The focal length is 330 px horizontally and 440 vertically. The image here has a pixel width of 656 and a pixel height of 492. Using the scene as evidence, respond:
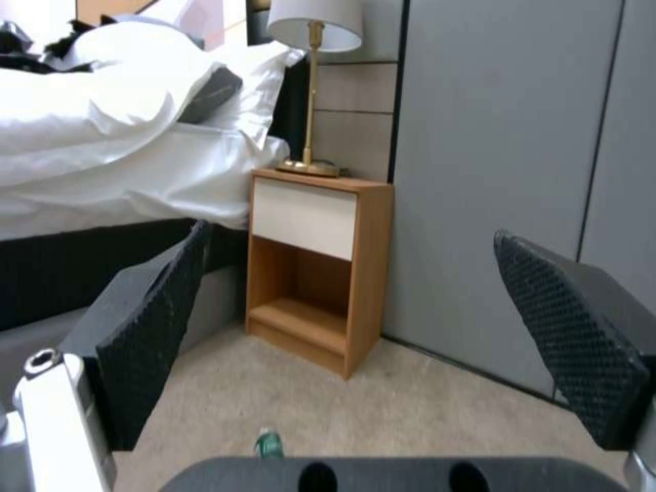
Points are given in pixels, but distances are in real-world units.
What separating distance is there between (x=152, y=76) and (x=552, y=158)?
105.8 cm

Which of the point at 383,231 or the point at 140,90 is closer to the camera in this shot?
the point at 140,90

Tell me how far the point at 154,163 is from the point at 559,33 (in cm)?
108.0

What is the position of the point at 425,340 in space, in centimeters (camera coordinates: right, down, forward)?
(33.8, 22.6, 111.9)

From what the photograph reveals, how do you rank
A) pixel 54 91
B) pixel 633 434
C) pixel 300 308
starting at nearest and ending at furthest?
1. pixel 633 434
2. pixel 54 91
3. pixel 300 308

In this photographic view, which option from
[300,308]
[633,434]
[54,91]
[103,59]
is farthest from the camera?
[300,308]

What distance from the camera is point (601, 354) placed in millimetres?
74

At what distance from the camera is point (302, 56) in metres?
1.207

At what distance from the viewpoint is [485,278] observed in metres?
1.009

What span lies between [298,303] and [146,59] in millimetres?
730

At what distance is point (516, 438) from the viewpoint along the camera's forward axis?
31.23 inches

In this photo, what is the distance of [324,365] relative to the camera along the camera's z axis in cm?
98.6

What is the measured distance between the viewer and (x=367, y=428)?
30.41 inches

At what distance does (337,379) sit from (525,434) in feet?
1.582

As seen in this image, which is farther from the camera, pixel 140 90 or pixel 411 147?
pixel 411 147

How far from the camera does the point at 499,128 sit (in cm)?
95.8

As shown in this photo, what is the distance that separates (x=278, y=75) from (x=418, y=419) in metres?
0.943

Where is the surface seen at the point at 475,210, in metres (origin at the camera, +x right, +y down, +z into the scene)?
(0.461, -0.094, 1.008)

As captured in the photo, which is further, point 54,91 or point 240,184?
point 240,184

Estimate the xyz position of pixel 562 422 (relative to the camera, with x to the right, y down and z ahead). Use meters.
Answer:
(0.632, 0.340, 0.869)

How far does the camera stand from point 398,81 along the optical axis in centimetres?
109.2

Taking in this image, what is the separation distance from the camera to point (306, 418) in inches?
30.58

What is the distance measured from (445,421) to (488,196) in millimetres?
509
